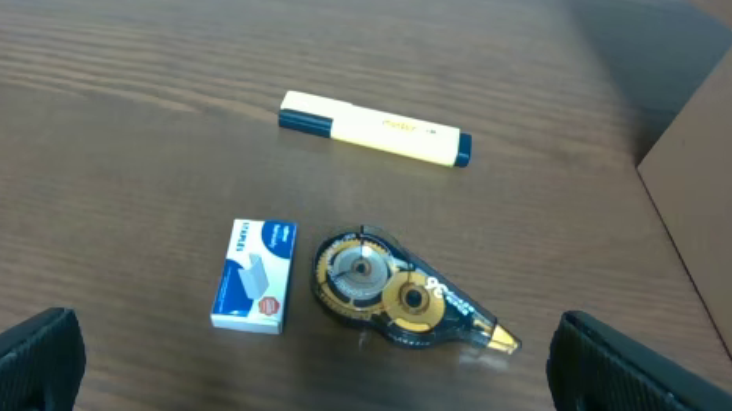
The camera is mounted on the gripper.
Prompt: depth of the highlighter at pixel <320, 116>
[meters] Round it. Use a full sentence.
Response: The estimated depth of the highlighter at pixel <320, 116> from the camera is 0.31 m.

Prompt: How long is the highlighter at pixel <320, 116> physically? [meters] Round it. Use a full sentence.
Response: The longest side of the highlighter at pixel <320, 116> is approximately 0.12 m.

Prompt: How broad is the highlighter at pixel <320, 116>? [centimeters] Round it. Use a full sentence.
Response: The estimated width of the highlighter at pixel <320, 116> is 2 cm.

